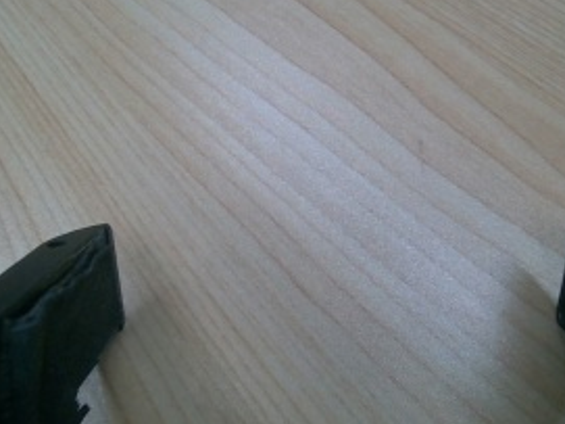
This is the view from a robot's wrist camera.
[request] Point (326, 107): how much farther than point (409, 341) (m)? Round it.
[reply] 0.03 meters.
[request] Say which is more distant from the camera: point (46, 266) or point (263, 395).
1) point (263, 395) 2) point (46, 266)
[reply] 1)
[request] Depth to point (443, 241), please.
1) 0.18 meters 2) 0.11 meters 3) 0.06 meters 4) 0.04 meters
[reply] 2)
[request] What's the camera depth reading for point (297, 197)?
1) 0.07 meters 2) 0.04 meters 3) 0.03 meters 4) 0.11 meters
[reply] 4)
